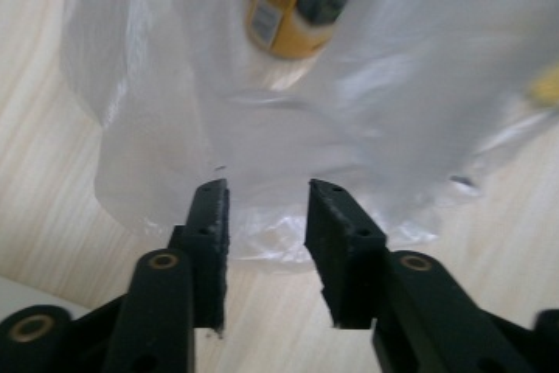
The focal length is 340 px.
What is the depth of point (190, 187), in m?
0.20
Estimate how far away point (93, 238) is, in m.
0.20
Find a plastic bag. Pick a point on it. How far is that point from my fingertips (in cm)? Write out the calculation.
Where the fingertips would meet: pixel (267, 209), depth ≈ 11.4 cm
Plastic bag: pixel (395, 115), depth ≈ 19.8 cm
Forward = object depth − fingertip depth = 19.8 − 11.4 = 8.4 cm
Right of the fingertips ≈ 8.2 cm
Down from the fingertips ≈ -4.9 cm
Distance = √(forward² + right² + down²) = √(8.4² + 8.2² + (-4.9)²) = 12.7 cm
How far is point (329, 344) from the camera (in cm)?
20.2
